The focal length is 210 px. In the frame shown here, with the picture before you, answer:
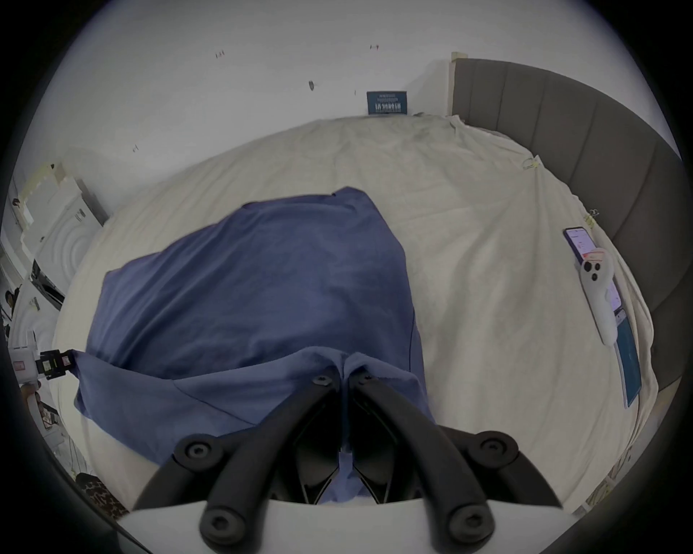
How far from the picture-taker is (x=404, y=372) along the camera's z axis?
12.7cm

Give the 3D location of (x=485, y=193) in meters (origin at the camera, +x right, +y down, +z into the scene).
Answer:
(0.227, -0.138, 0.268)

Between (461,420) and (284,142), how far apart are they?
29.22 inches

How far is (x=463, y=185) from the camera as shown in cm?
28.4

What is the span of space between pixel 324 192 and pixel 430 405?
31.5cm

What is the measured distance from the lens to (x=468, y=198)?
26.3cm

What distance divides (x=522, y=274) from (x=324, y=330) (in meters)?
0.23

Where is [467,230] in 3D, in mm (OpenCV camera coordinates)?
(154, -60, 228)

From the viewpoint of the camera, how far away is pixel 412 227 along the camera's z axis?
24.3 centimetres

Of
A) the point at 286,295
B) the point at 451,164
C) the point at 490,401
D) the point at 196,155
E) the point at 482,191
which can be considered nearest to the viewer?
the point at 490,401

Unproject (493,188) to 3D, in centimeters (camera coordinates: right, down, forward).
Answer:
(25.3, -15.5, 27.4)

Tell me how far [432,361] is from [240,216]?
0.945 feet

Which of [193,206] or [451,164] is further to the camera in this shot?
[193,206]

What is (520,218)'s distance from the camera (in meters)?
0.23

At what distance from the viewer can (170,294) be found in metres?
0.21

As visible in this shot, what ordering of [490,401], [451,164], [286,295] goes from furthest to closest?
1. [451,164]
2. [286,295]
3. [490,401]

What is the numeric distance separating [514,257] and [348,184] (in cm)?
26.9

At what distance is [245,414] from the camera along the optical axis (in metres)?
0.14

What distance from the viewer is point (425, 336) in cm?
17.0

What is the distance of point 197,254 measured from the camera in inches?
9.41

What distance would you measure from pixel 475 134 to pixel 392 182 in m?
0.42

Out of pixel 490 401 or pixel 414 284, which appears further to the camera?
pixel 414 284
